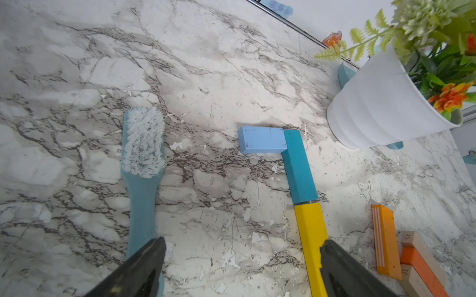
**Gripper-to-plain orange bar @ [423, 269] alignment offset, please.**
26.7 centimeters right and 16.7 centimeters down

**What is the remaining forward travel for the fingers to reach the light-blue bar @ [261, 138]?**
about 12.6 centimeters

**Closer to the jaws, the teal bar @ [300, 180] or is it the grooved orange bar @ [385, 241]?**
the teal bar

**Shift the hand to face the light-blue bar @ [261, 138]: how much over and up or down?**
2.6 centimeters right and 0.8 centimeters up

